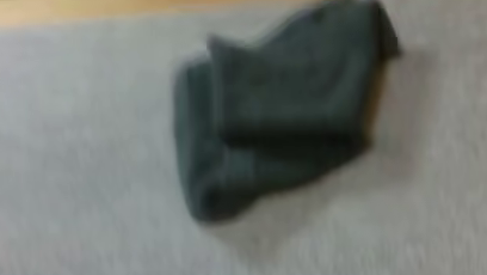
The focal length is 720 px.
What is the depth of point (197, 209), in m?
0.53
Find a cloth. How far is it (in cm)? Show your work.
Pixel: (271, 114)
Edges: (176, 143), (375, 75)
Size in the image = sqrt((375 - 176)^2 + (143 - 75)^2) = 210 px
Actual size: about 16.2 cm
Depth = focal length * actual size / size in the image = 720 * 16.2 / 210 = 55.5 cm
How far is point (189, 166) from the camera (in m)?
0.53
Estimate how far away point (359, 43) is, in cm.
56.3
